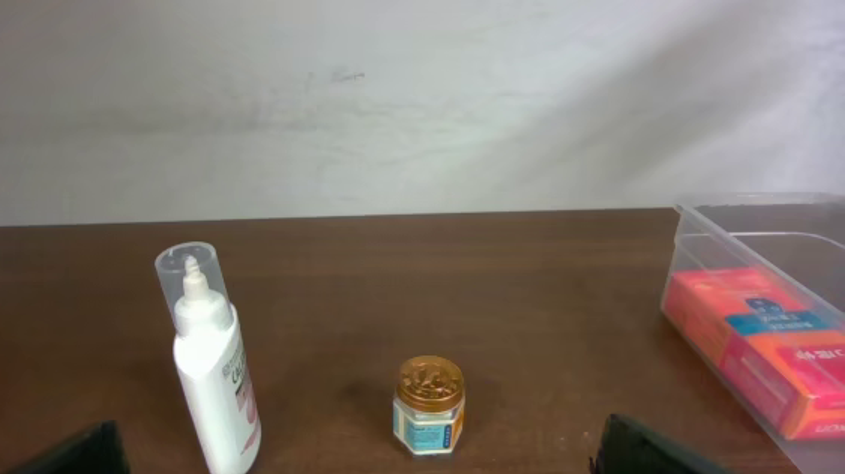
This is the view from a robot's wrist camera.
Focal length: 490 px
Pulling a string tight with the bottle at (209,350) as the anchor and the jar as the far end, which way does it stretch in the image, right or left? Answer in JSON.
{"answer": "right"}
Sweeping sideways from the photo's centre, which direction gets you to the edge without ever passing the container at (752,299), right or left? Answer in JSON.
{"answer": "left"}
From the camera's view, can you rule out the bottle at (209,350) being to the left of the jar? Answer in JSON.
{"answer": "no"}
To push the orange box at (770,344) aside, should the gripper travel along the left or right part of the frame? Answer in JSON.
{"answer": "right"}
